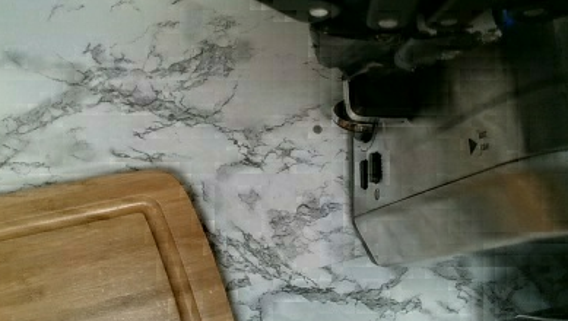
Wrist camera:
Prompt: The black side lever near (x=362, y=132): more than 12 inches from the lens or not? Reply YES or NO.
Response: NO

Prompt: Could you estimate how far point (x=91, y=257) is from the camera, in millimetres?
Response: I'd estimate 237 millimetres.

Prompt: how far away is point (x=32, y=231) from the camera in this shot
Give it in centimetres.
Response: It's about 23.5 centimetres away.

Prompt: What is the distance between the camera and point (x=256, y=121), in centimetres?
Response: Point (x=256, y=121) sits about 29.0 centimetres away.

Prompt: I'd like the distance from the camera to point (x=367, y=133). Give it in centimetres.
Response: Roughly 23.9 centimetres.

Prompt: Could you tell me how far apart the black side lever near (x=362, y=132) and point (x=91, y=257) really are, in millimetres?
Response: approx 157 millimetres

